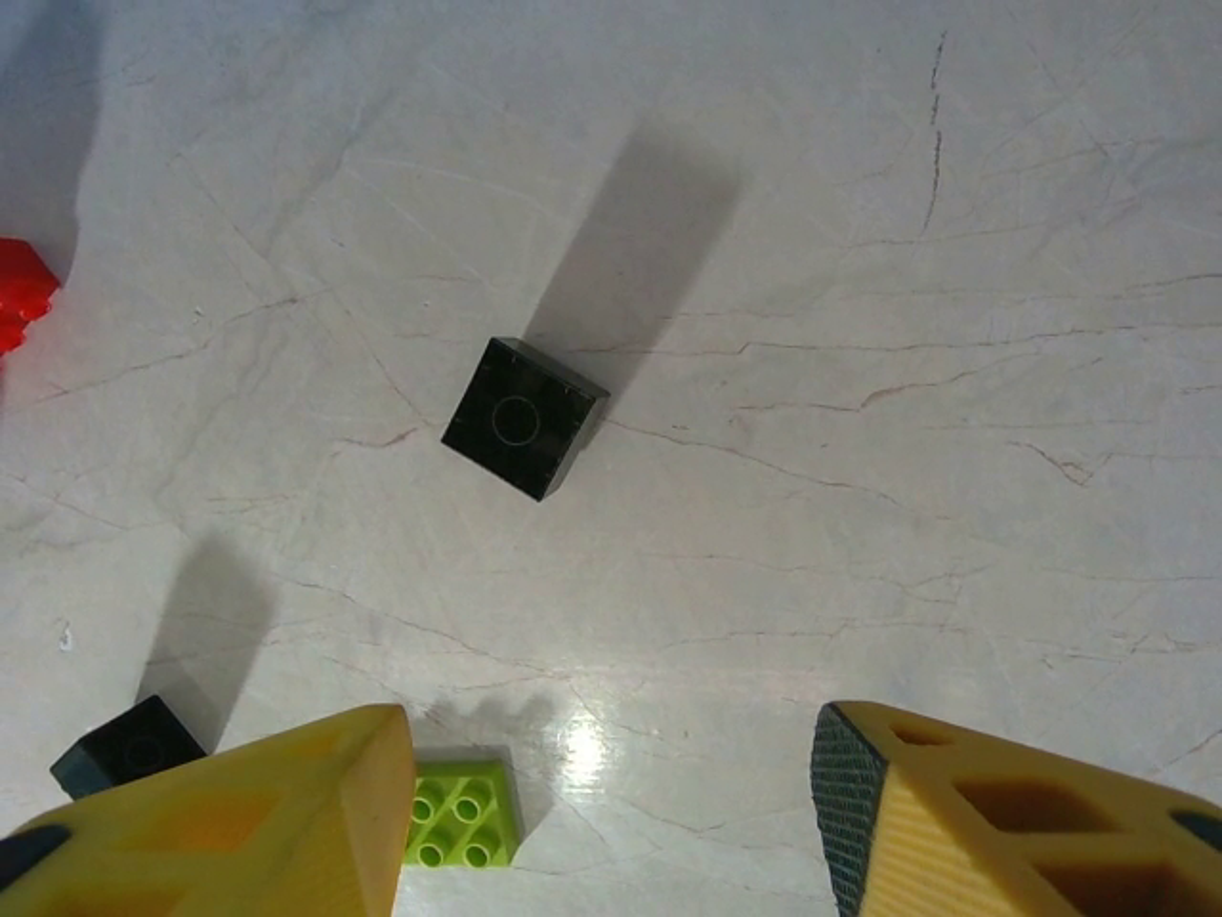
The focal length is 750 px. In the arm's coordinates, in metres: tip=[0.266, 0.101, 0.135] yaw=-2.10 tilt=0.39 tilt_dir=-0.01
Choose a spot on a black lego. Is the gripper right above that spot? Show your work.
Black lego: pixel (526, 413)
Spot straight below the gripper: (700, 531)
Error right in the picture ≈ -0.043 m
Error up in the picture ≈ 0.035 m
Picture right, in the arm's axes = (cos(yaw), sin(yaw)) = (cos(-2.10), sin(-2.10)) = (-0.505, -0.863)
Picture up, in the arm's axes = (-sin(yaw), cos(yaw)) = (0.863, -0.505)
Move = error right × picture right + error up × picture up = -0.043 × (-0.505, -0.863) + 0.035 × (0.863, -0.505) = (0.052, 0.019) m
New position = tip + move = (0.266, 0.101) + (0.052, 0.019) = (0.318, 0.120) m
Length of the move = √(0.052² + 0.019²) = 0.055 m
Lined up (within 0.02 m)? 0.055 ≥ 0.02, so no
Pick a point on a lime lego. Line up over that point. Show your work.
Lime lego: pixel (461, 812)
Spot straight below the gripper: (700, 531)
Error right in the picture ≈ -0.073 m
Error up in the picture ≈ -0.089 m
Picture right, in the arm's axes = (cos(yaw), sin(yaw)) = (cos(-2.10), sin(-2.10)) = (-0.505, -0.863)
Picture up, in the arm's axes = (-sin(yaw), cos(yaw)) = (0.863, -0.505)
Move = error right × picture right + error up × picture up = -0.073 × (-0.505, -0.863) + (-0.089) × (0.863, -0.505) = (-0.040, 0.108) m
New position = tip + move = (0.266, 0.101) + (-0.040, 0.108) = (0.226, 0.209) m
Length of the move = √((-0.040)² + 0.108²) = 0.115 m
Lined up before moving (within 0.02 m)? 0.115 ≥ 0.02, so no
